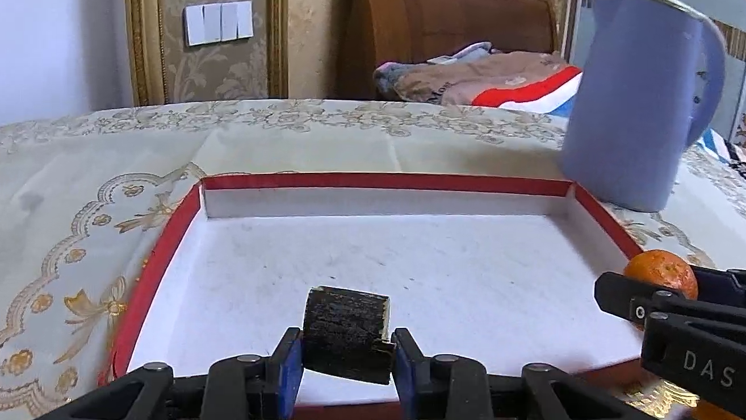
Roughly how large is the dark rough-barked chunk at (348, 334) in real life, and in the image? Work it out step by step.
Actual size ≈ 3.1 cm
Edges: (342, 377), (355, 290)
Size in the image = √((355 − 342)² + (377 − 290)²) = 88 px
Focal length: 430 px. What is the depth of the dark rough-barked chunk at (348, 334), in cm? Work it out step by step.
Distance from the camera = focal length × actual size ÷ size in the image = 430 × 3.1 ÷ 88 = 15.1 cm
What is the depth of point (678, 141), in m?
0.347
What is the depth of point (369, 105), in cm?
59.0
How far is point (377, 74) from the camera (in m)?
1.112
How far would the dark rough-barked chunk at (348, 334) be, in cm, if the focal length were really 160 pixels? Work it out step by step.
Distance from the camera = focal length × actual size ÷ size in the image = 160 × 3.1 ÷ 88 = 5.6 cm
